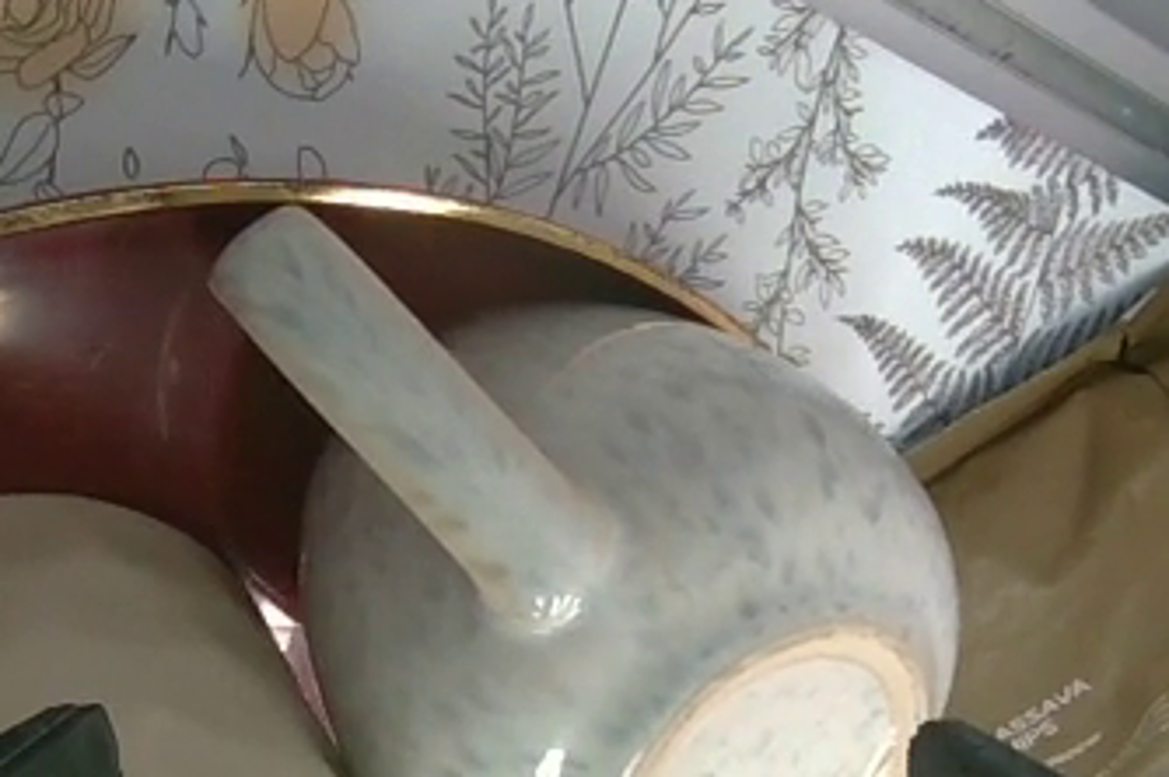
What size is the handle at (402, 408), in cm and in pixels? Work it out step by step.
Real span ≈ 5.9 cm
Opposite edges: (238, 236), (582, 596)
Apparent span = √((582 − 238)² + (596 − 236)²) = 498 px
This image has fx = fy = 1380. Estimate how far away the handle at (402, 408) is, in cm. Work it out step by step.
Depth = focal length × real span ÷ apparent span = 1380 × 5.9 ÷ 498 = 16.3 cm
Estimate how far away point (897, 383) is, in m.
0.285
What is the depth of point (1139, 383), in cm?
29.6
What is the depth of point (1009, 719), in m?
0.318
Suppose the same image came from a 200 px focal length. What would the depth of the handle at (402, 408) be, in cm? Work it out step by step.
Depth = focal length × real span ÷ apparent span = 200 × 5.9 ÷ 498 = 2.4 cm
